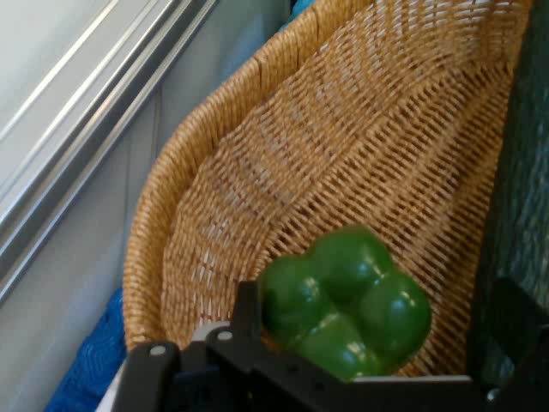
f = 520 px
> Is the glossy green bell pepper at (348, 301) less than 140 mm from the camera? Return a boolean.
false
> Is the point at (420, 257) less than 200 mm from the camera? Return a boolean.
false
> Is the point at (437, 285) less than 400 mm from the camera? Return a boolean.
true
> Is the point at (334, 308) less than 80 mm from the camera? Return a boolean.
false
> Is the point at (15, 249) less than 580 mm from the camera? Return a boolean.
true
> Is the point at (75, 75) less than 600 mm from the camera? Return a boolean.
true
